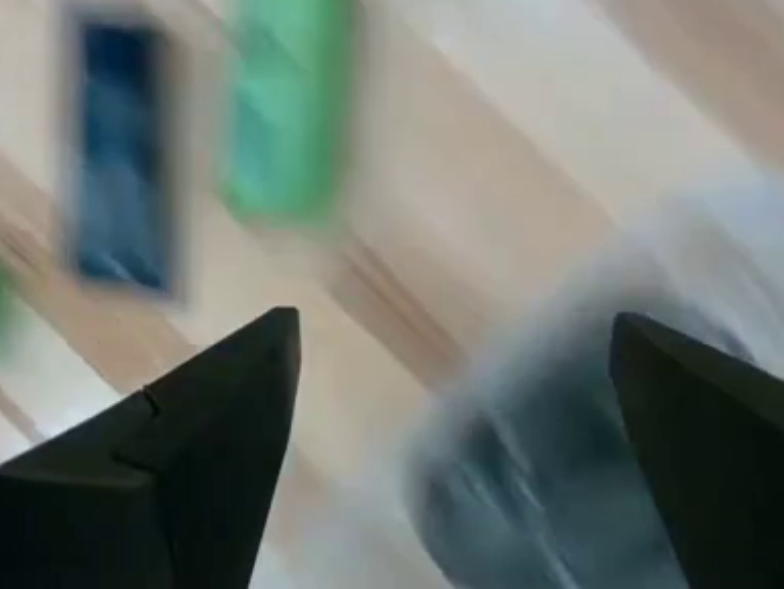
Question: how far is the green bottle at 292,70 in front of gripper along the direction its pointing
(Unit: cm) Round it. Use a full sentence.
Answer: The gripper's remaining advance to be level with the green bottle at 292,70 is 11cm.

Question: I need to line up with the green bottle at 292,70. How far sideways (cm)? Round it. Use a full sentence.
Answer: To line the gripper up with the green bottle at 292,70, it needs to move 4cm to the left.

Question: For the hand to aim right at the green bottle at 292,70, up or down according to its camera? Use a full sentence.
Answer: To aim directly at the green bottle at 292,70, the end effector must shift, in its own camera frame, up.

